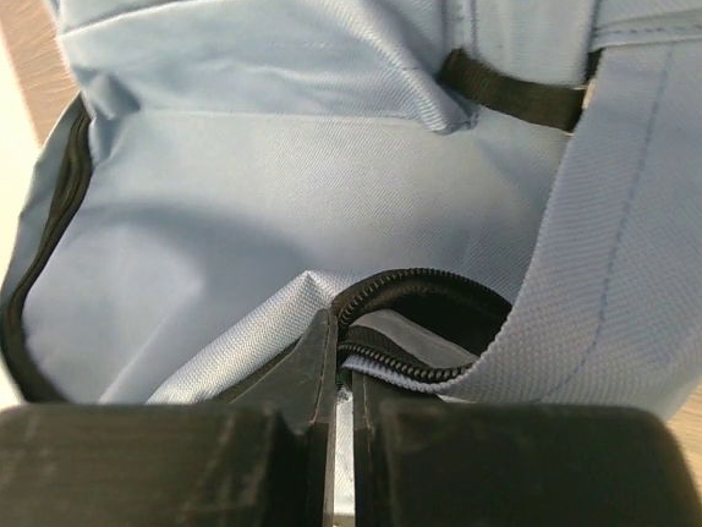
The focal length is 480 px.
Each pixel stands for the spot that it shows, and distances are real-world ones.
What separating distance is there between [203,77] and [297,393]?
7.05 inches

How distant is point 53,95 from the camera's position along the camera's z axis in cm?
49.8

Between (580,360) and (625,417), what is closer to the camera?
(625,417)

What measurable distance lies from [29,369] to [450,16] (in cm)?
25.3

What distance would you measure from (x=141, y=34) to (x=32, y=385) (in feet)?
0.58

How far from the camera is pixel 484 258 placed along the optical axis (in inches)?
6.52

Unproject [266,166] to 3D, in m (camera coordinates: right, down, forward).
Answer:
(-0.039, -0.045, 0.223)

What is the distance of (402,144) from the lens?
181mm

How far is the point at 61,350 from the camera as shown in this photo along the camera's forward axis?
247 millimetres

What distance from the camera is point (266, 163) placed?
0.22m

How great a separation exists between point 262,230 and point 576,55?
147 mm

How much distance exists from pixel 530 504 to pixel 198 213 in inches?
9.28

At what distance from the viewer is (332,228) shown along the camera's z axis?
0.668 ft

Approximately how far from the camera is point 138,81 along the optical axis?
0.24 metres

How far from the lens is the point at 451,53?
0.15 m

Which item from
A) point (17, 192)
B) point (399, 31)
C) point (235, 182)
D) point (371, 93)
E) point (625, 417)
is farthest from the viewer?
point (17, 192)

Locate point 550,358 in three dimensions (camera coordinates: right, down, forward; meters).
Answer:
(0.037, 0.018, 0.088)

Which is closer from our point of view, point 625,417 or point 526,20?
point 625,417

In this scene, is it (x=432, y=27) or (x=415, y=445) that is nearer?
(x=415, y=445)

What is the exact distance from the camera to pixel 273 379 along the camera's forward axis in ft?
0.30

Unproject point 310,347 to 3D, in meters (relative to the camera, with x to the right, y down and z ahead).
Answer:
(-0.009, 0.019, 0.111)

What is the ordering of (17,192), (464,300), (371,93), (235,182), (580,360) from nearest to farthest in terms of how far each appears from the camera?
(580,360)
(464,300)
(371,93)
(235,182)
(17,192)
